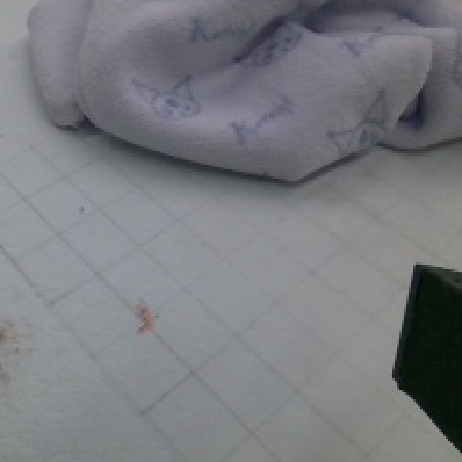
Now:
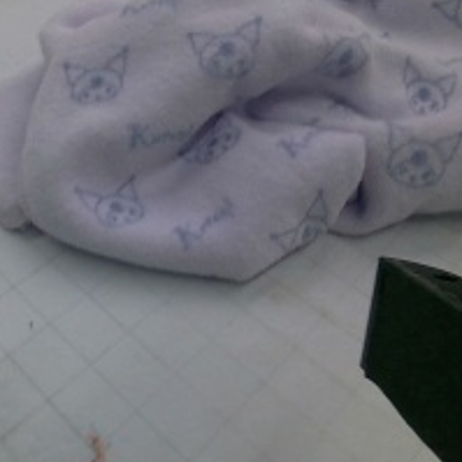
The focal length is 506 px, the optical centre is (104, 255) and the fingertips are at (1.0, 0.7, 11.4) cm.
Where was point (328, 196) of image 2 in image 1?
[389, 97]
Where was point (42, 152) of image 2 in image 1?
[102, 42]
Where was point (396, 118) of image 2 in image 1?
out of view
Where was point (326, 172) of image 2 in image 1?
[389, 71]
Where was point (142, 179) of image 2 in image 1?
[198, 81]
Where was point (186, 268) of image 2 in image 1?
[239, 165]
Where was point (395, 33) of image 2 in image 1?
out of view
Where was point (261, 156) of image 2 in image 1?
[322, 56]
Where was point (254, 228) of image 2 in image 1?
[311, 125]
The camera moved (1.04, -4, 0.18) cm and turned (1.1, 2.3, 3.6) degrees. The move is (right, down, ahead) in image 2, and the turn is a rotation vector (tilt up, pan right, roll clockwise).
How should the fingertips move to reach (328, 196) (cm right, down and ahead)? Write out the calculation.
In image 1: (389, 97)
Lens distortion: small
Corrected for the turn = (389, 97) rotated by (-1.1, -2.3, -3.6) degrees = (351, 94)
Parallax in y = 94 - 196 = -102 px
Pixels from centre = 94 - 255 = -161 px
Depth = (focal length * move down - pixels from centre * move ahead) / parallax = (506 * (-4) - (-161) * 0.18) / (-102) = (-2024 - (-28.98)) / (-102) = -1995.02 / (-102) = 19.6 cm
Right of the camera = (x - centre x) * depth / focal length = (328 - 104) * 19.6 / 506 = 8.7 cm
Down from the camera = (y - centre y) * depth / focal length = (196 - 255) * 19.6 / 506 = -2.3 cm
Offset = (right, down, depth) - fingertips = (8.7, -2.3, 19.6) - (1.0, 0.7, 11.4) = (7.7, -3.0, 8.2) cm
Would the fingertips close on that exact spot? no
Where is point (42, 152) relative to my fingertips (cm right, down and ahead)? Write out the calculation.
In image 1: (102, 42)
Lens distortion: small
Corrected for the turn = (102, 42) rotated by (-1.1, -2.3, -3.6) degrees = (69, 54)
Parallax in y = 54 - 152 = -98 px
Pixels from centre = 54 - 255 = -201 px
Depth = (focal length * move down - pixels from centre * move ahead) / parallax = (506 * (-4) - (-201) * 0.18) / (-98) = (-2024 - (-36.18)) / (-98) = -1987.82 / (-98) = 20.3 cm
Right of the camera = (x - centre x) * depth / focal length = (42 - 104) * 20.3 / 506 = -2.5 cm
Down from the camera = (y - centre y) * depth / focal length = (152 - 255) * 20.3 / 506 = -4.1 cm
Offset = (right, down, depth) - fingertips = (-2.5, -4.1, 20.3) - (1.0, 0.7, 11.4) = (-3.5, -4.8, 8.9) cm
Would the fingertips close on that exact spot? no
